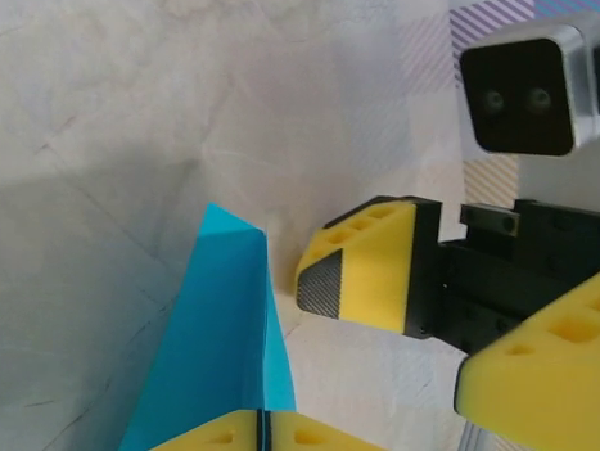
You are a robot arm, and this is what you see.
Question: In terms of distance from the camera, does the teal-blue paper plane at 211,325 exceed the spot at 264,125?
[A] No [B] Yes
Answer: A

